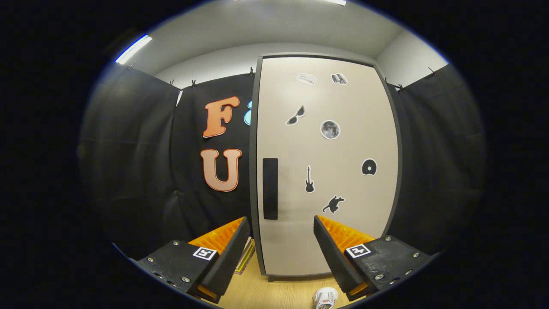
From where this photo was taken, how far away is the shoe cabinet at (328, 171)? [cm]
Approximately 28.3cm.
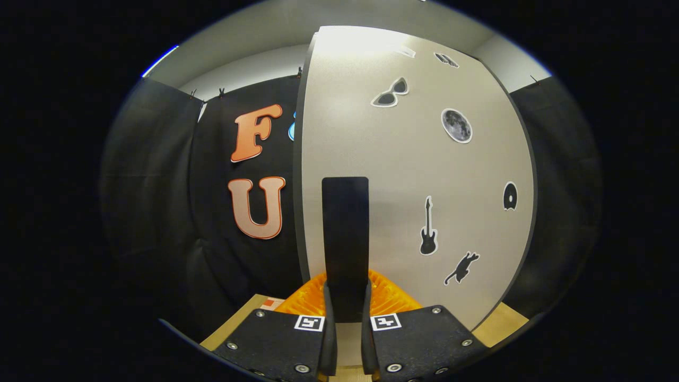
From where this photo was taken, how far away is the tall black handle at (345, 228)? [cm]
Approximately 11.2cm.
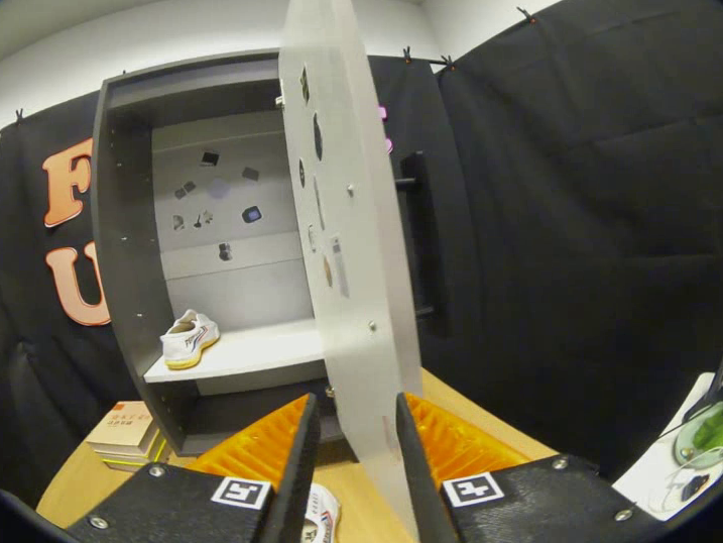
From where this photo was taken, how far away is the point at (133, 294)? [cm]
Approximately 52.2cm.
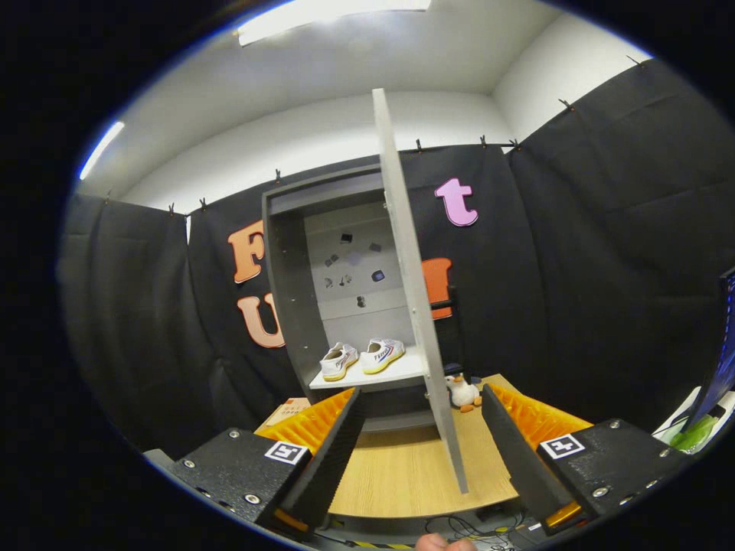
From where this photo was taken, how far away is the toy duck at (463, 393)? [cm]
Approximately 77.8cm.
